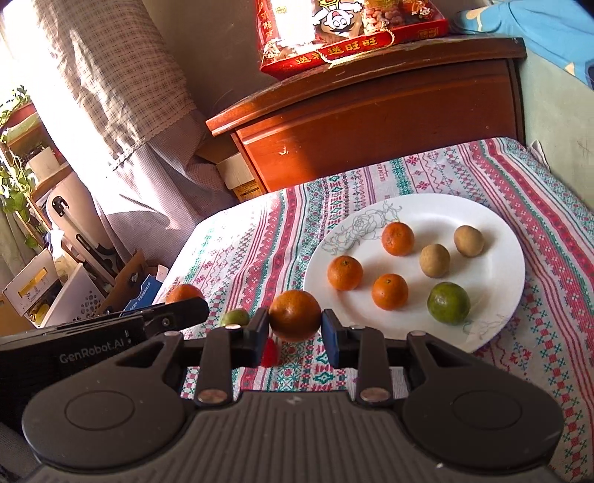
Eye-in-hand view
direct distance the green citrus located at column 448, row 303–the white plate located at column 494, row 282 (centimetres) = 6
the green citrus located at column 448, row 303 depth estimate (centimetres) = 16
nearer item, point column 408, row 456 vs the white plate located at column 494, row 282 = point column 408, row 456
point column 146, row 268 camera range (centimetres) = 63
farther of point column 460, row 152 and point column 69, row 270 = point column 69, row 270
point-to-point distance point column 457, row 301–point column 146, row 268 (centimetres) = 68
